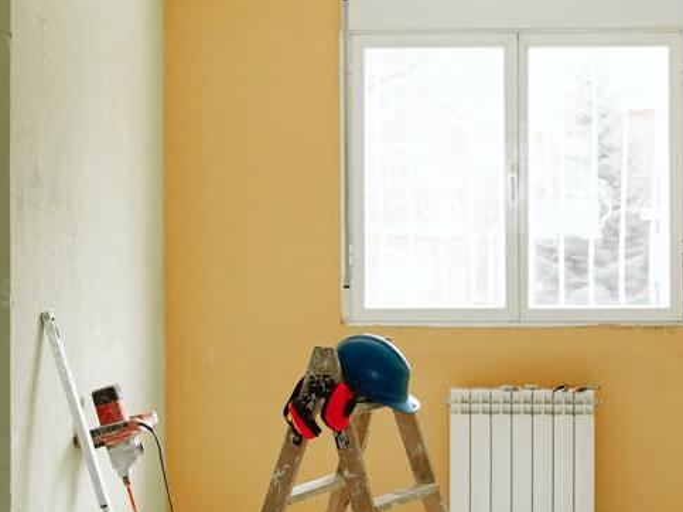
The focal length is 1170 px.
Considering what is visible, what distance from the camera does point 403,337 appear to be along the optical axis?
16.0ft

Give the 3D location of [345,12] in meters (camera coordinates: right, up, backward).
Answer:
(0.02, 1.01, -4.84)

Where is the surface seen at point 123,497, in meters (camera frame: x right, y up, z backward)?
(-0.79, -0.88, -4.30)

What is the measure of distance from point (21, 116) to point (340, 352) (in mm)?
1133

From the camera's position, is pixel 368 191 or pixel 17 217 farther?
pixel 368 191

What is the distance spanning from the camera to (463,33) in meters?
4.82

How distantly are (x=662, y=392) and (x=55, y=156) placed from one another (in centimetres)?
265

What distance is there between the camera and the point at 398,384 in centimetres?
310

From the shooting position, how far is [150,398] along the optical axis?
4.73 m

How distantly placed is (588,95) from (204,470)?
88.2 inches

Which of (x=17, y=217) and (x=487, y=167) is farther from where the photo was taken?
(x=487, y=167)

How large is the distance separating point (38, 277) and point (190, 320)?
153cm

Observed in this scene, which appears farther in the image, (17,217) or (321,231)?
(321,231)

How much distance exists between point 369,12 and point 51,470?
7.55 ft

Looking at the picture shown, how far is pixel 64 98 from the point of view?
3708 millimetres

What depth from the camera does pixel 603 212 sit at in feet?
15.8

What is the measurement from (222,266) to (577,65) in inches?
66.7

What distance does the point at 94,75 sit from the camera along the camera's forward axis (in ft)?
13.2

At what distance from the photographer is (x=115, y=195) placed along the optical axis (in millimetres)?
4238

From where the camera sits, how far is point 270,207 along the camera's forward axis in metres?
4.92

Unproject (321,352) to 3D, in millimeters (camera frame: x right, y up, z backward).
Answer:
(-52, -254, -3087)
